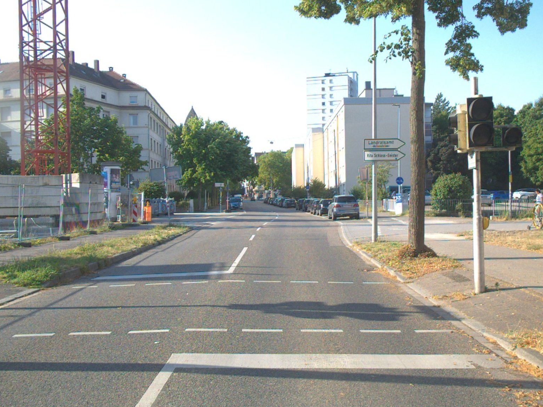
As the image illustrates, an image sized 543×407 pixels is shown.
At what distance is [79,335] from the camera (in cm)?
677

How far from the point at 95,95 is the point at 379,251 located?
221 feet

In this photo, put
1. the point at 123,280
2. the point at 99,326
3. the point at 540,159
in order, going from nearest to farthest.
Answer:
the point at 99,326 → the point at 123,280 → the point at 540,159

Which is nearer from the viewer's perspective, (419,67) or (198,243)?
(419,67)

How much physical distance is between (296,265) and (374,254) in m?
2.60

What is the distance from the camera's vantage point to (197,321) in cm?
730

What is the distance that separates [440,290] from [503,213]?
998 inches

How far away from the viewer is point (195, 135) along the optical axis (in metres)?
67.7

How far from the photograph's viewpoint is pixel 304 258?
583 inches

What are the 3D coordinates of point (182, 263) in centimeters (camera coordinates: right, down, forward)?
(-225, 144, 1440)

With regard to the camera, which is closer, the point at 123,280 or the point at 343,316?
the point at 343,316

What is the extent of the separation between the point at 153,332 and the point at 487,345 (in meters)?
3.78

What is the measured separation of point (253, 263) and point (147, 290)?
3959 millimetres

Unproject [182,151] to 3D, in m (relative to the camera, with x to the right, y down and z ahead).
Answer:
(-10.64, -5.95, 68.04)

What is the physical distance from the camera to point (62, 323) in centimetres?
757

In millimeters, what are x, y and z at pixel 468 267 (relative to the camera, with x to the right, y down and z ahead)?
(3925, 1223, 11224)

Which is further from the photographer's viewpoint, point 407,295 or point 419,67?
point 419,67

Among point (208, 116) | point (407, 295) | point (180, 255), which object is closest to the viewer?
point (407, 295)

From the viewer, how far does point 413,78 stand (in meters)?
12.7

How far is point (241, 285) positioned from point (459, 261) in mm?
4736

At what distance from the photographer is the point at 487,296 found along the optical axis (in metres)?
8.46

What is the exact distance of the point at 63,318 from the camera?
787cm

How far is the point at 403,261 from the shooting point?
12.5m
